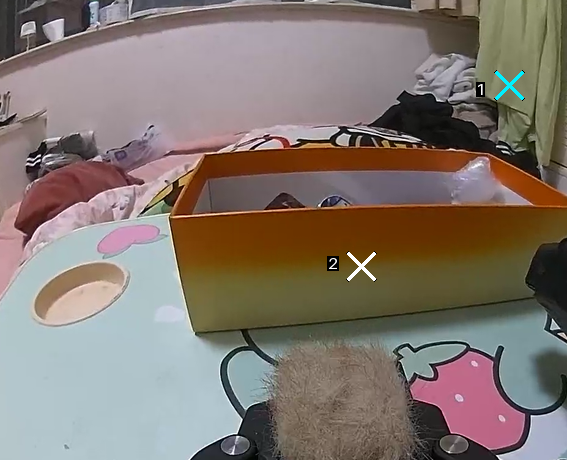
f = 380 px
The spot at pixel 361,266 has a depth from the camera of 184 mm.
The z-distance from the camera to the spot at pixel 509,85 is 1023 mm.
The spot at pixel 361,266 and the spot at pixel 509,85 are 1203 mm apart.
